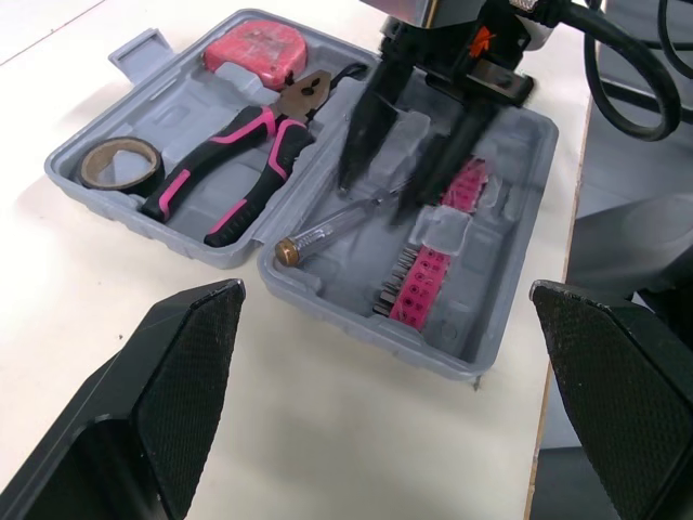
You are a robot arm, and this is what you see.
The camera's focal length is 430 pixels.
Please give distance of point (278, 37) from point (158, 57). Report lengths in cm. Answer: 8.4 cm
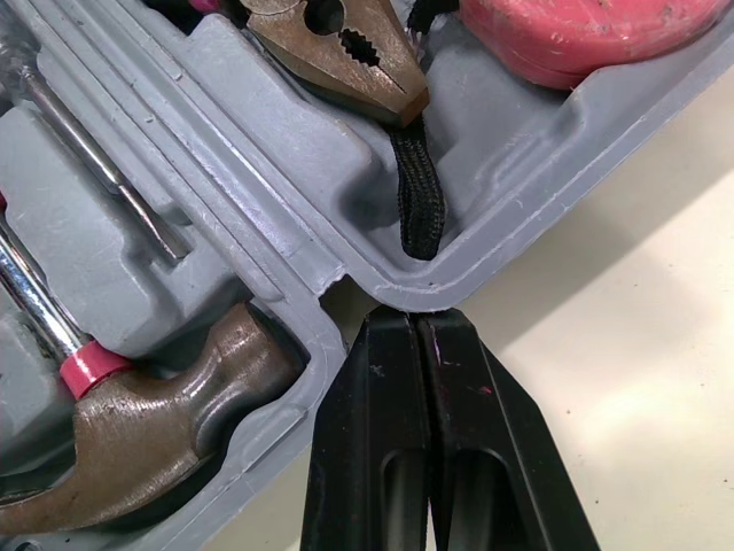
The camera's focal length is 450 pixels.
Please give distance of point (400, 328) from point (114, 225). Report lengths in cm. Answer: 7.0 cm
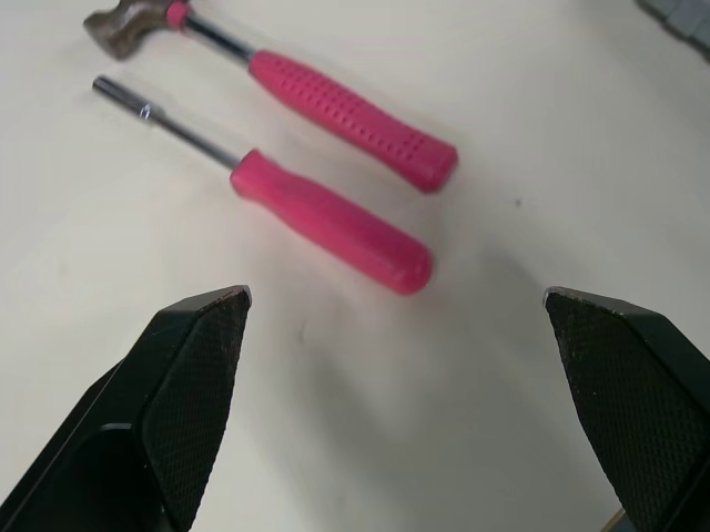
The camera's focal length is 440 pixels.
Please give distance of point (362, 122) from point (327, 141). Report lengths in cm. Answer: 2.0 cm
